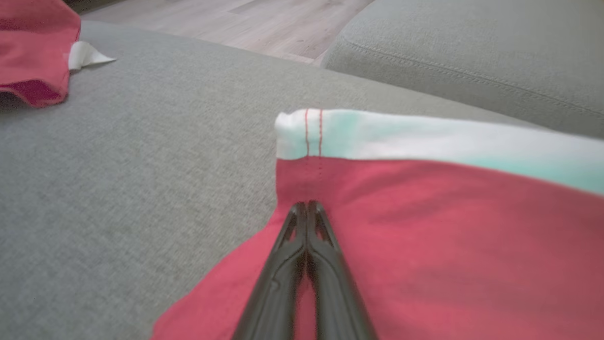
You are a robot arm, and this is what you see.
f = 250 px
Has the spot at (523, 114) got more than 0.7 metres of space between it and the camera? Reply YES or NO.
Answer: NO.
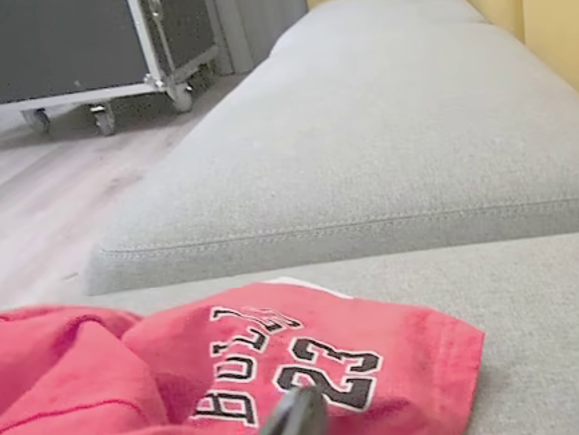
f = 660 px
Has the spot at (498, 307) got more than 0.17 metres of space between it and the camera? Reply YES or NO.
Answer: YES.
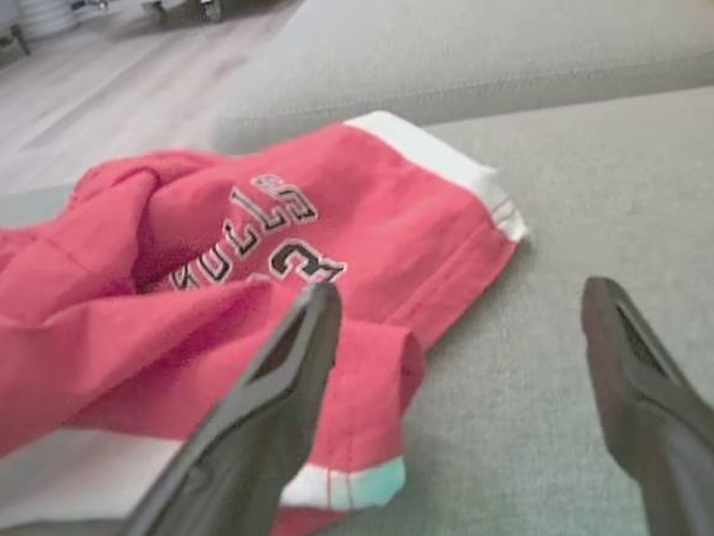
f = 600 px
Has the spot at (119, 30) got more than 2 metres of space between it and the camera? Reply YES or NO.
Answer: YES.
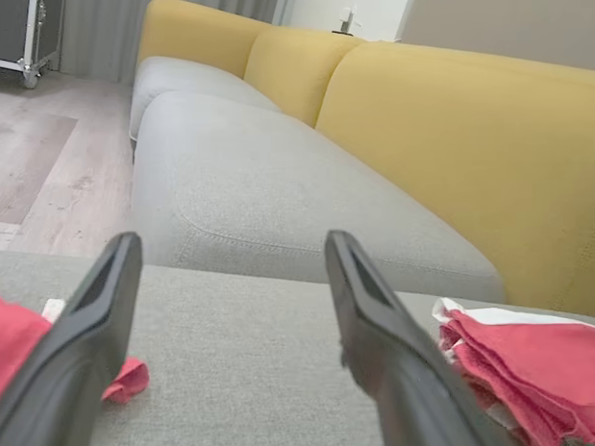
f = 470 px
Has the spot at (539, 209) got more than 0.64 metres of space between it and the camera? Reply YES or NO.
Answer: YES.
